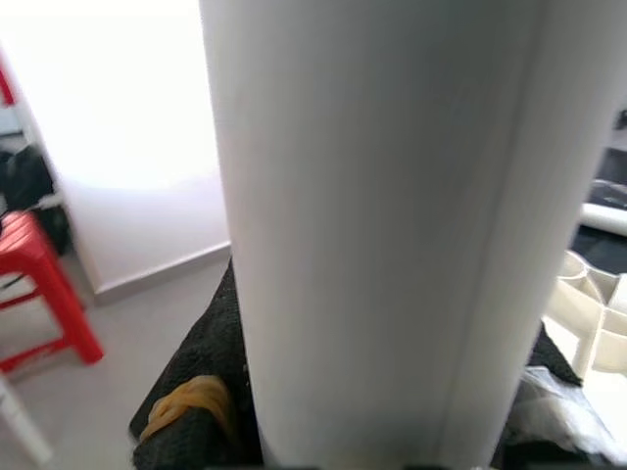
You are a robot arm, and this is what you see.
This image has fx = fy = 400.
(1) Relative to the camera, is the spot at (617, 224) nearer than the spot at (228, 80)? Yes or no?
Solution: no
(2) Estimate how far from the lens the spot at (442, 150) is. Report lengths in cm. Tell me briefly.
Solution: 4.5 centimeters or so.
(3) Need the farther of the spot at (42, 57) and the spot at (440, 425) from the camera. Answer in a sentence.
Solution: The spot at (42, 57) is deeper.
(4) ok so the spot at (47, 439) and the spot at (269, 177), which one is further away from the camera in this shot
Tell me briefly.
Solution: The spot at (47, 439), I'd say.
(5) Straight-line distance, the spot at (269, 177) to the spot at (442, 150), in cm? Tell me briefly.
Solution: Best guess: 2.2 centimeters.
